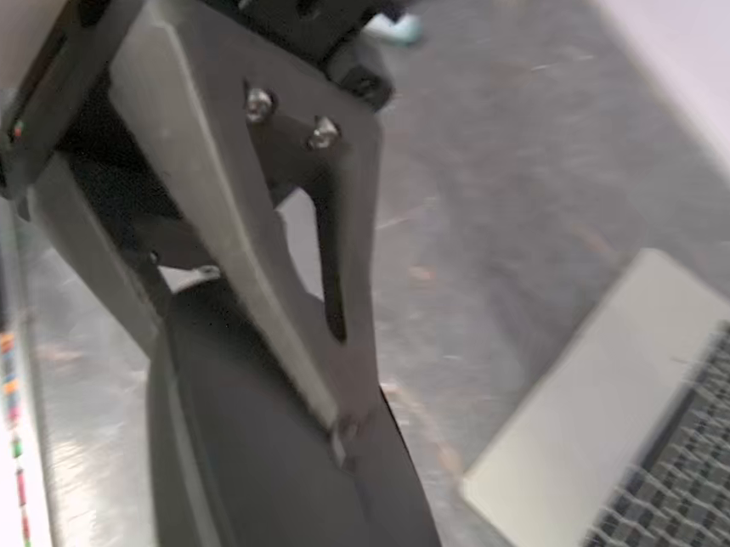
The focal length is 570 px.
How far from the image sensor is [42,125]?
11.9 centimetres

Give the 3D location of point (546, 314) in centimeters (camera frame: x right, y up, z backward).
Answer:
(16.8, -3.8, -53.3)

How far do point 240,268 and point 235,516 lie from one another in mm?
40

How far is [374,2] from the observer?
0.129 metres

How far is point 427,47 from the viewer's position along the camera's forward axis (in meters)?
0.718

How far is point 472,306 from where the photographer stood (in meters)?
0.531

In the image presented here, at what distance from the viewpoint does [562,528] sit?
42.4 cm

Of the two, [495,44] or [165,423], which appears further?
[495,44]

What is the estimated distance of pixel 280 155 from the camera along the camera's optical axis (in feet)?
0.408

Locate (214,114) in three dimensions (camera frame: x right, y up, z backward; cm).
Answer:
(-2.6, 2.5, -10.1)

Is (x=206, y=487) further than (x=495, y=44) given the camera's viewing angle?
No

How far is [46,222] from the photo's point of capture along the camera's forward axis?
0.125m

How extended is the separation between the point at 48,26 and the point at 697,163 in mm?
689

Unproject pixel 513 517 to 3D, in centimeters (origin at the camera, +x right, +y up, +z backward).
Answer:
(11.5, -17.7, -42.6)

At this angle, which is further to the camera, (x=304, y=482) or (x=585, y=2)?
(x=585, y=2)

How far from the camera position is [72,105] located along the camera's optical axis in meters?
0.114

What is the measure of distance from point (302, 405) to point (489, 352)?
42.2 cm

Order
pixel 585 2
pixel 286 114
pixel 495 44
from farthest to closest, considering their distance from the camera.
pixel 585 2 → pixel 495 44 → pixel 286 114

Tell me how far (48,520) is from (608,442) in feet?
1.445

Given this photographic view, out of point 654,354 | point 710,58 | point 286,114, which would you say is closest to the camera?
point 286,114

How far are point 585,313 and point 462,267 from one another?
0.120m

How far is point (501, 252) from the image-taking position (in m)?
0.567

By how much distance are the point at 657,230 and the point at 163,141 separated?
1.957 ft
